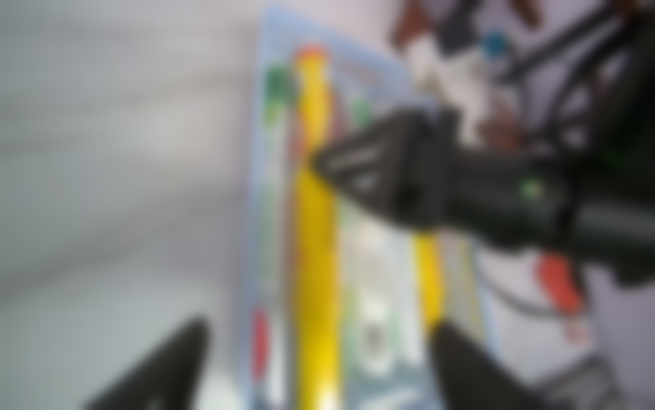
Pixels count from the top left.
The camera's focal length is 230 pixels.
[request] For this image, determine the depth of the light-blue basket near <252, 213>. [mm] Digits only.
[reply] 162
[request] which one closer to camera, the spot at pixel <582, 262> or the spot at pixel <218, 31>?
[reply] spot at pixel <582, 262>
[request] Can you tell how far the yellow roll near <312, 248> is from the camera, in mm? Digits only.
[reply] 179
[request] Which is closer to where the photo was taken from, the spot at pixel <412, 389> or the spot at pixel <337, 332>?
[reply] spot at pixel <337, 332>
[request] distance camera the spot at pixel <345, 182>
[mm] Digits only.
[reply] 167
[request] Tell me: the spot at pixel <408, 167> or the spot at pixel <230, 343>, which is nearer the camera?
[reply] spot at pixel <408, 167>
